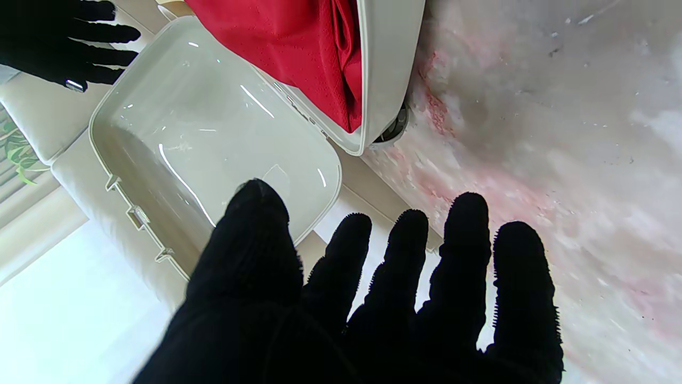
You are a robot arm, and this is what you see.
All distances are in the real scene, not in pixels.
<question>Kindly provide the distance between point (116, 58) and point (35, 103). No need to be exact.</question>
<answer>336 millimeters.</answer>
<question>How far into the scene is point (35, 103), counting from the camera? No need to be exact.</question>
<answer>533 millimeters.</answer>
<question>How far from the camera would you say point (587, 201) is? No need to be exact.</question>
<answer>176 millimeters.</answer>
<question>How far into the scene is point (474, 44), counting from the camera? No need to be exact.</question>
<answer>163 millimeters.</answer>
<question>When you look at this picture and think about how far things are from the camera, which would you say is nearer, point (560, 36) or point (49, 35)?</question>
<answer>Point (560, 36).</answer>
